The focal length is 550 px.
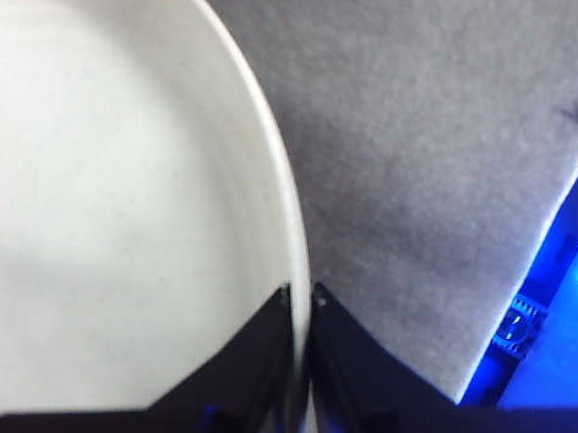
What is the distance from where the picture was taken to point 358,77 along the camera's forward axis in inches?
6.82

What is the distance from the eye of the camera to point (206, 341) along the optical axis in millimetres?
171

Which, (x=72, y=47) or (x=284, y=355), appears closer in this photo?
(x=284, y=355)

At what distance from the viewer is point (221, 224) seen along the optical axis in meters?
0.170

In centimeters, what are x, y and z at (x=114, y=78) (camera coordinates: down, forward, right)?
(-4.3, 17.3, -5.4)

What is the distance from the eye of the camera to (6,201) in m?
0.184

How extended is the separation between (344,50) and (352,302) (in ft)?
0.269

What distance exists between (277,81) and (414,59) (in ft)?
0.145

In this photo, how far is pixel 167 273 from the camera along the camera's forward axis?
0.174 meters

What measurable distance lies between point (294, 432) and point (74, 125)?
0.117 metres

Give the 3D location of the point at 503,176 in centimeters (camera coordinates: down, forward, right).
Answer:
(-1.2, 16.8, 6.5)

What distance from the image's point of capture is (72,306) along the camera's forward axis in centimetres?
18.2

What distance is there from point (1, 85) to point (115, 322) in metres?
0.085

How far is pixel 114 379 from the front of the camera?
180 mm

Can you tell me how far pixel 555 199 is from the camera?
0.537 ft

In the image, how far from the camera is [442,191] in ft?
0.566

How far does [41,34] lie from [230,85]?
0.237 feet

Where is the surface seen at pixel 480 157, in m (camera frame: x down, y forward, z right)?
(-0.018, 0.169, 0.059)

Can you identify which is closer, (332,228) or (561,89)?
(561,89)

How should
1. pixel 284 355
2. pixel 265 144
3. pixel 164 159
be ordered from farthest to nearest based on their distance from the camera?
1. pixel 164 159
2. pixel 265 144
3. pixel 284 355

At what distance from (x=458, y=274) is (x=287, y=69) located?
86mm

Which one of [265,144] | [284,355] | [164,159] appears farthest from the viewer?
[164,159]
